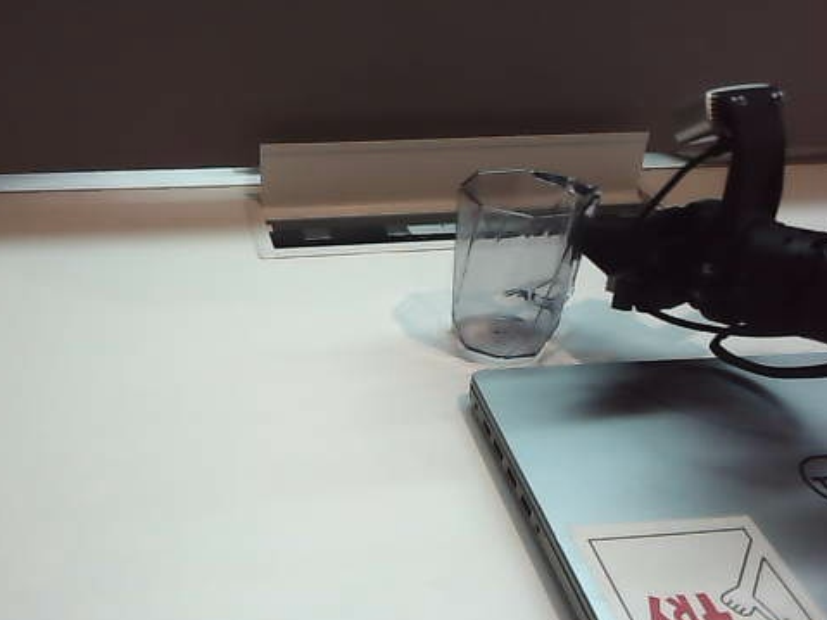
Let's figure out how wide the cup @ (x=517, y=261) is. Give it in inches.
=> I'd say 3.0 in.
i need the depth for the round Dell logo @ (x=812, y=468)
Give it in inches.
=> The round Dell logo @ (x=812, y=468) sits about 16.0 in away.
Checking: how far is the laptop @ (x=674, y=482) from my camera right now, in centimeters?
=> Somewhere near 39.6 cm.
